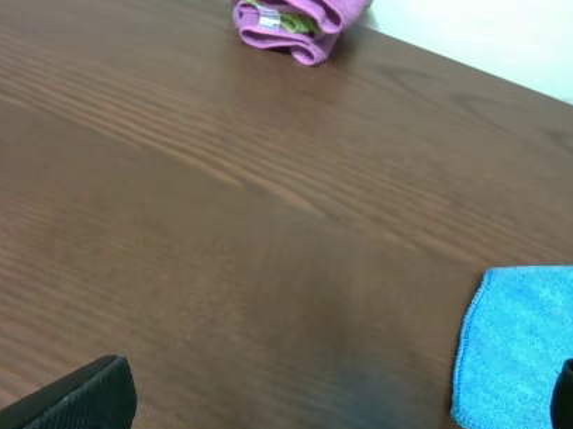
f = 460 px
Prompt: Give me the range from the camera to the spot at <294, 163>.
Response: 36.0 centimeters.

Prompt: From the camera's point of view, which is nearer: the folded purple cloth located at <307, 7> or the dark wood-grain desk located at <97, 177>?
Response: The dark wood-grain desk.

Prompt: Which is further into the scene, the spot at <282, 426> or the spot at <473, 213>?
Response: The spot at <473, 213>.

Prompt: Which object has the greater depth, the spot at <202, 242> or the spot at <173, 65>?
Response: The spot at <173, 65>.

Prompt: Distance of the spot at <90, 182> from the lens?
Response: 30.9 centimeters.

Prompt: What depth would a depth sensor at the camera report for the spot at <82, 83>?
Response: 37.9 centimeters.

